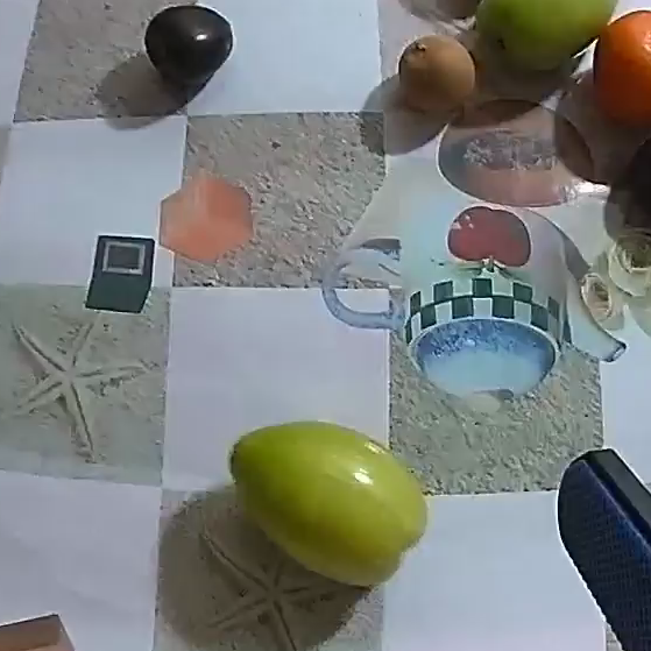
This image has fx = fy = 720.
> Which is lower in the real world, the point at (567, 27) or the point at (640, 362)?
The point at (640, 362) is lower.
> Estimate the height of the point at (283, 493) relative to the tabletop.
Its height is 3.4 cm.
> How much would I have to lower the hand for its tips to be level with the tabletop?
I'd estimate 7.9 cm.
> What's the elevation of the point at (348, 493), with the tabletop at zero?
It's 3.4 cm up.
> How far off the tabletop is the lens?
The camera is at 21.3 cm.
